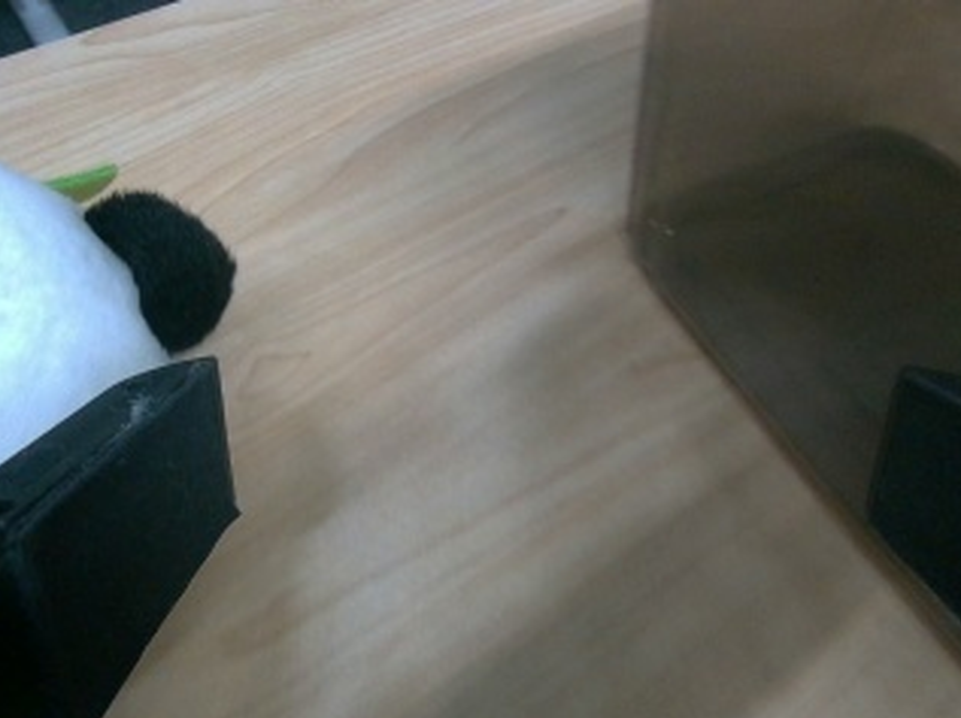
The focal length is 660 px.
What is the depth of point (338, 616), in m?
0.142
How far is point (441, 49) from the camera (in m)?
0.256
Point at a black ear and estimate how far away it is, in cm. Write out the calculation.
Location: (162, 265)
Edge pixels: (132, 191), (212, 327)
Size in the image = sqrt((212 - 132)**2 + (327 - 191)**2) = 158 px
Physical size ~ 3.0 cm
Depth = focal length * physical size / size in the image = 660 * 3.0 / 158 = 12.5 cm
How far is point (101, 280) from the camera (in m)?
0.106
